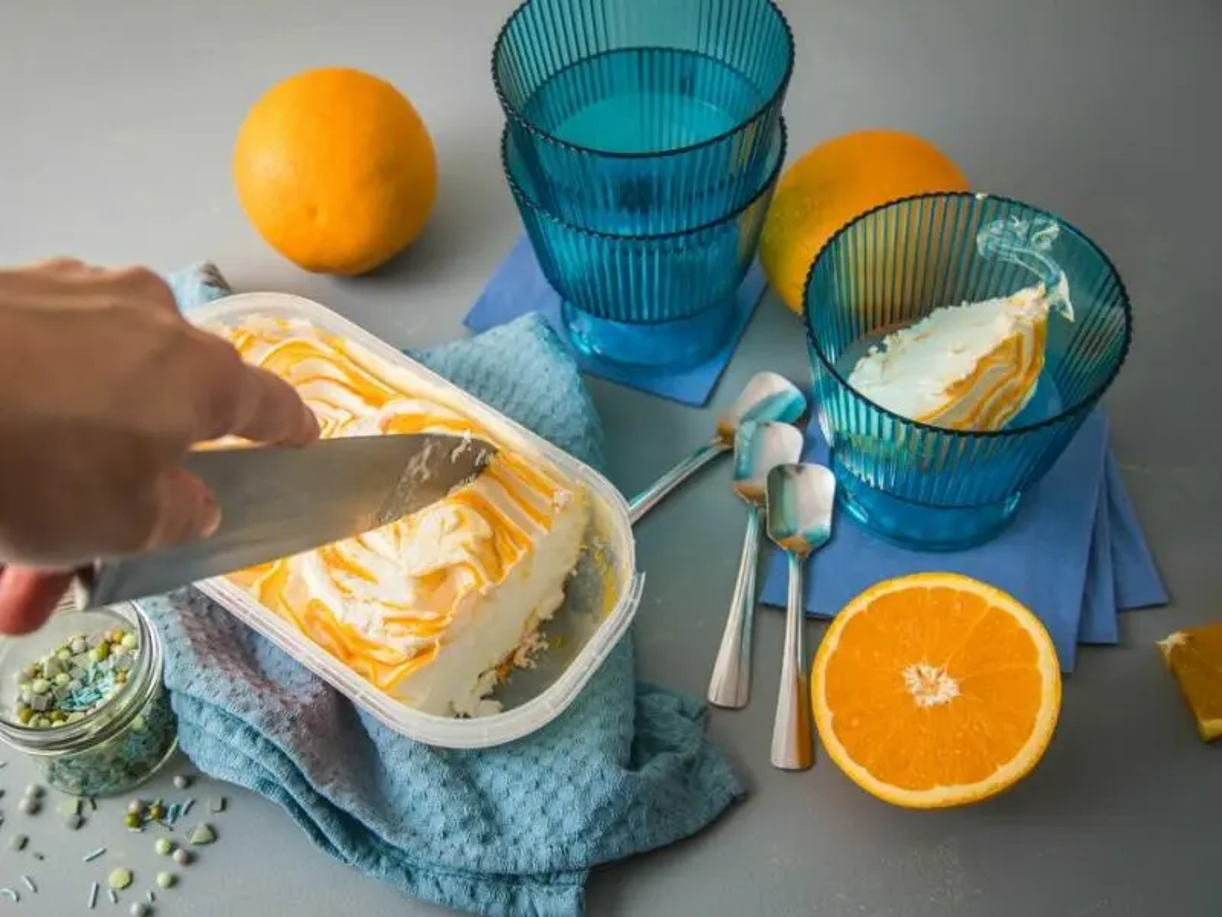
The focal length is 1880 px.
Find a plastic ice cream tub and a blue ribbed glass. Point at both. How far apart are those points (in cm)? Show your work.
Plastic ice cream tub: at (562, 633), depth ≈ 58.5 cm
Blue ribbed glass: at (901, 295), depth ≈ 62.1 cm
Gap across the image ≈ 15.5 cm
Depth gap = 62.1 - 58.5 = 3.6 cm
Total distance = √(gap across the image² + depth gap²) = √(15.5² + 3.6²) = 15.9 cm
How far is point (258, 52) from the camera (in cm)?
75.4
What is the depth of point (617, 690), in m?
0.562
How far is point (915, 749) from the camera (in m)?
0.533
